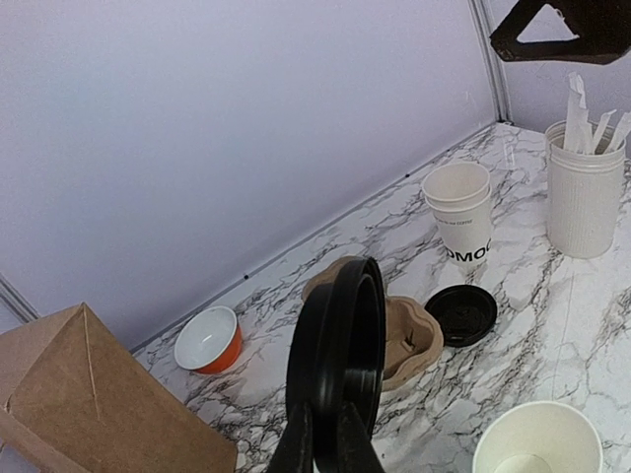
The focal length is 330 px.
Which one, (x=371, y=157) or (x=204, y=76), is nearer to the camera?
(x=204, y=76)

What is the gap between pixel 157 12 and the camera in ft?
1.356

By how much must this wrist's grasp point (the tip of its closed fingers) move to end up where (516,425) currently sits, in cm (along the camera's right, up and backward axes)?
(14.0, -7.9, -9.6)

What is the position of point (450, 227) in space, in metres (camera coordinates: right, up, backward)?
(0.161, 0.020, -0.395)

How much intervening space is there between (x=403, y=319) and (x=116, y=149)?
20.64 inches

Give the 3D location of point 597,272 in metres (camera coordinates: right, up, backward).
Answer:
(0.355, -0.038, -0.325)

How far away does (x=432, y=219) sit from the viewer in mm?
547

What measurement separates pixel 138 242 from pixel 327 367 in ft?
1.934

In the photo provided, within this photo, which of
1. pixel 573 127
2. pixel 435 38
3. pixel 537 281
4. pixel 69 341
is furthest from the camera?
pixel 435 38

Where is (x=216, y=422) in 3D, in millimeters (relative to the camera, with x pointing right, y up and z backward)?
(-145, -246, -398)

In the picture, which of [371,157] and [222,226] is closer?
[222,226]

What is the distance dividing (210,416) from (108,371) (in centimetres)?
21.9

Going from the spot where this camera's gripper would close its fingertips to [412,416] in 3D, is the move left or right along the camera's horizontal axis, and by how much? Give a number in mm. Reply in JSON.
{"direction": "right", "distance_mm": 95}

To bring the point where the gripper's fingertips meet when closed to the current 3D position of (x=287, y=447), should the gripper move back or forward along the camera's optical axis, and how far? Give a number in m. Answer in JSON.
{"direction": "back", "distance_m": 0.025}

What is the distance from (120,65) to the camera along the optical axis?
1.404 ft

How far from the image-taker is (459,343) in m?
0.343

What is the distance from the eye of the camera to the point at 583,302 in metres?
0.310

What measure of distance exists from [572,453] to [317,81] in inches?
25.27

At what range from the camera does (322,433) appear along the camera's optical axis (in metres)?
0.082

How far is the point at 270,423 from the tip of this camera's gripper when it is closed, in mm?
332

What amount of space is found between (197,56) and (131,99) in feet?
0.433

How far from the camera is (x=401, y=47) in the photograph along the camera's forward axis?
1.961 ft

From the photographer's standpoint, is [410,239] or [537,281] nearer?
[537,281]

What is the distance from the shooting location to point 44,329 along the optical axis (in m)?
0.223

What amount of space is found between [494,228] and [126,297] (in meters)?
0.687

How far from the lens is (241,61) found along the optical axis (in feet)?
1.659

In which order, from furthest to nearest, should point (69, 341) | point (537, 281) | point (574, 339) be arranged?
point (537, 281), point (574, 339), point (69, 341)
